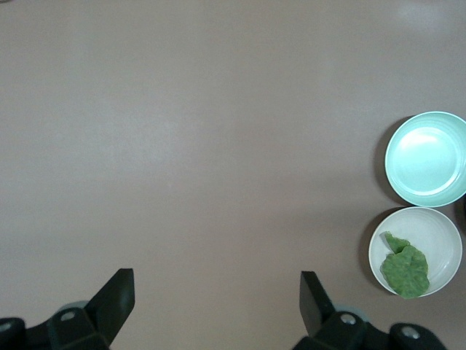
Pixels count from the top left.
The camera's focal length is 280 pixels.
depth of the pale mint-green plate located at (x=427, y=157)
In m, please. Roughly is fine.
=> Approximately 0.59 m.
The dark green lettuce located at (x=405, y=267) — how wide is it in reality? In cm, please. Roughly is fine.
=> Approximately 10 cm.
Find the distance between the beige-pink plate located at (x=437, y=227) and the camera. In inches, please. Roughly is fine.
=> Approximately 24 in.
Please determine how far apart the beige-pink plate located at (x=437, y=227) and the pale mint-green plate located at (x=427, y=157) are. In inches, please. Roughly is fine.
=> Approximately 6 in.
